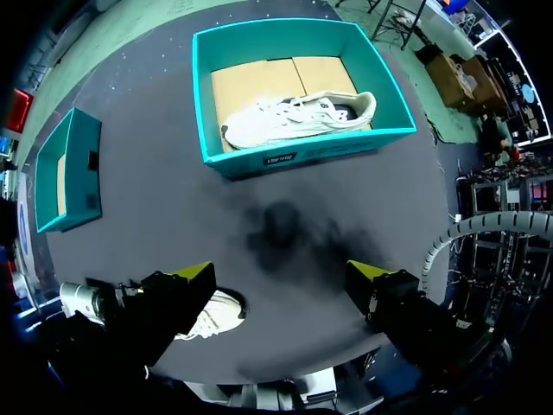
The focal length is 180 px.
Q: Does the surface at column 244, row 111 appear closer to the camera than the surface at column 324, row 345 in this picture? Reply YES or NO.
A: YES
Q: I need the actual distance from the surface at column 324, row 345 to the surface at column 244, row 111, not the on-screen one. Tell me briefly.
A: It comes to 587 mm.
Q: Distance, the surface at column 309, row 209 to the surface at column 403, row 117? Tell me briefly.
A: Looks like 276 mm.
Q: please estimate depth for the surface at column 309, row 209
Tell me briefly.
A: Somewhere near 376 mm.
Q: How far back from the lens is the surface at column 403, row 117? Tell me briefly.
A: Estimated at 275 mm.
